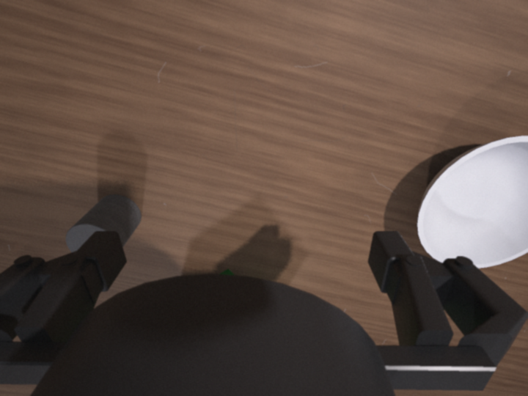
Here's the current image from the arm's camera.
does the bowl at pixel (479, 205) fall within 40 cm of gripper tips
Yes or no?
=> yes
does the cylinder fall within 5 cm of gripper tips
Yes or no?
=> no
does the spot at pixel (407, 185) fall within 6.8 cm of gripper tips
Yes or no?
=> no
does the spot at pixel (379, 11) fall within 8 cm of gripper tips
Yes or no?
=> no
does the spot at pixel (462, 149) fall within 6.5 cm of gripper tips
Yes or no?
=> no
